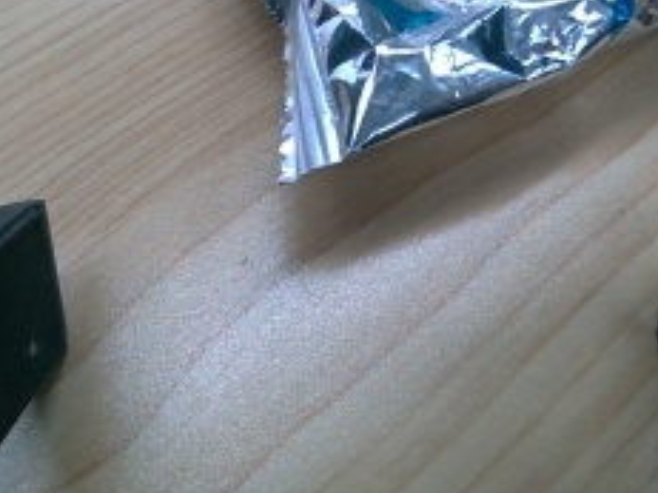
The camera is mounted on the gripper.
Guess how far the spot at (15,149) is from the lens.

11.0cm from the camera.

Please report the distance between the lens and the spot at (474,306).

The spot at (474,306) sits about 10.2cm away.

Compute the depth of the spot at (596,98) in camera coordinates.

Looks like 11.7cm.

